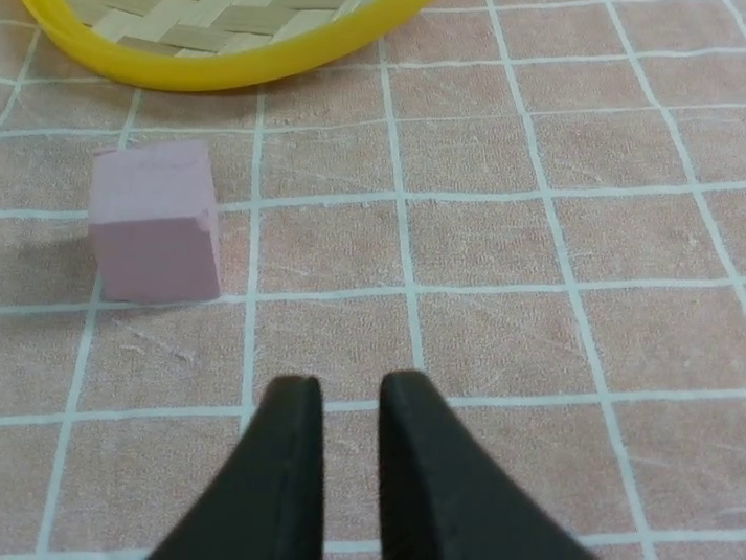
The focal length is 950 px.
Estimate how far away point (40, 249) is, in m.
0.290
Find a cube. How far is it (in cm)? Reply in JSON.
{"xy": [154, 221], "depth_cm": 24.7}
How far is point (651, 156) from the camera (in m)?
0.302
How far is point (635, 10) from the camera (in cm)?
36.0
